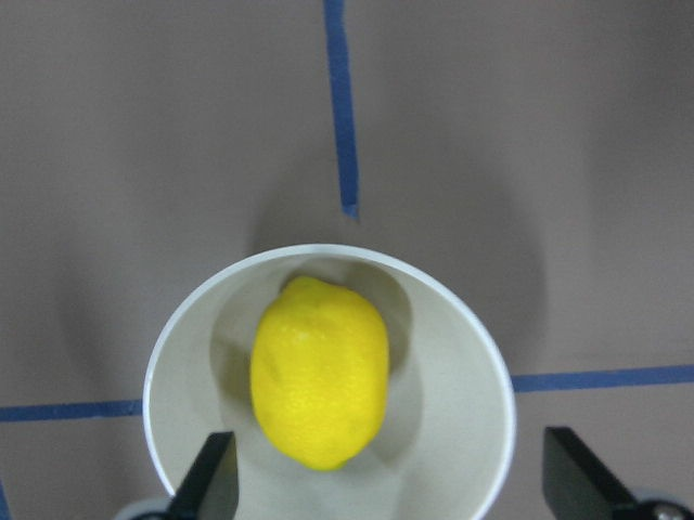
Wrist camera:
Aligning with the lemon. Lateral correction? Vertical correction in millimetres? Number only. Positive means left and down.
+24, -6
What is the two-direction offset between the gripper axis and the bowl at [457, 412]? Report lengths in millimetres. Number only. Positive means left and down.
-39, +22
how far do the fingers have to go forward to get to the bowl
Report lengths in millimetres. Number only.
75
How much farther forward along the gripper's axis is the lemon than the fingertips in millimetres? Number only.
48
